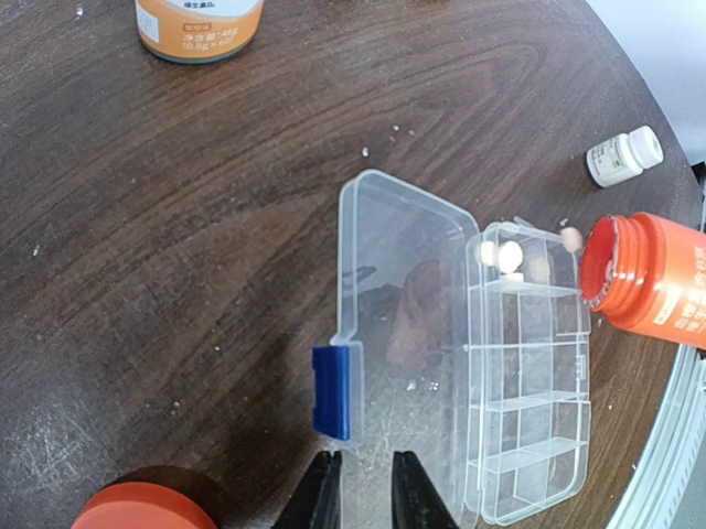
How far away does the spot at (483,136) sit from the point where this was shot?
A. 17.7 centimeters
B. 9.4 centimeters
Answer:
A.
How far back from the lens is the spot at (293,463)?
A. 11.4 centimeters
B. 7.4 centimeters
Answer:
A.
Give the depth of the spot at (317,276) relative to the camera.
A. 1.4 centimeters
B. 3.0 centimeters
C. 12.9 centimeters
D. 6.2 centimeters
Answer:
C.
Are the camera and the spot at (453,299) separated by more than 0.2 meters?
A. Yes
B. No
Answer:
B.
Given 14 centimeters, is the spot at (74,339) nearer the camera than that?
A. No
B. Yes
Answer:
B.
